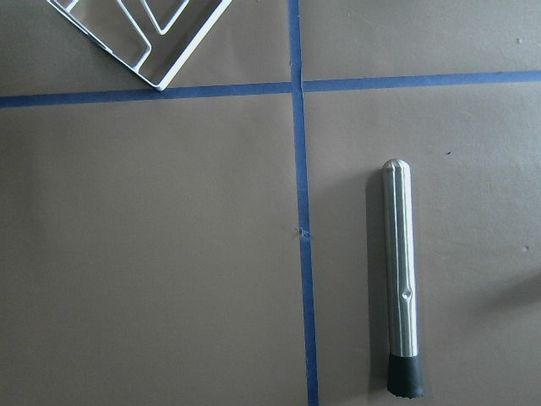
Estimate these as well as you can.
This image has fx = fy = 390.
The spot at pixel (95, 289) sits 36 centimetres from the camera.
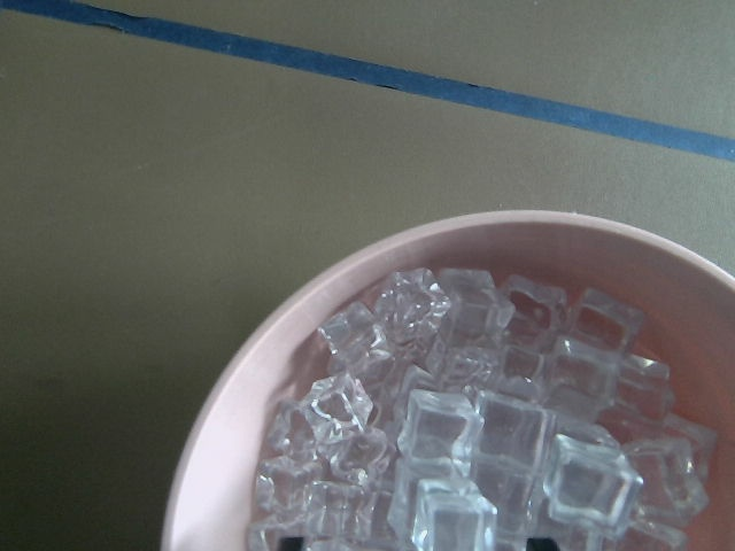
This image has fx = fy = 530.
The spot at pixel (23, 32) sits 25 centimetres from the camera.
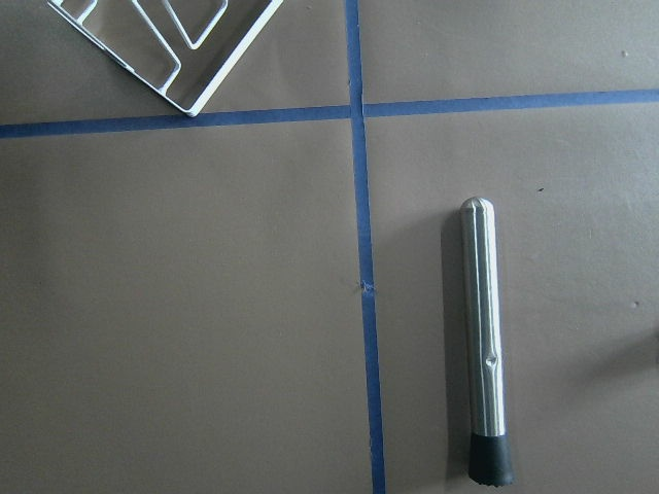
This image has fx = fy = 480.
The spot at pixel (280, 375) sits 36 centimetres from the camera.
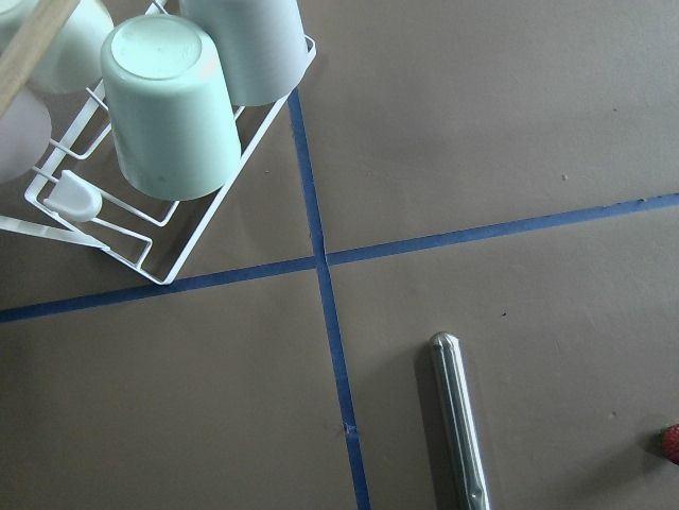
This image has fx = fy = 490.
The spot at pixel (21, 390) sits 38 centimetres from the camera.
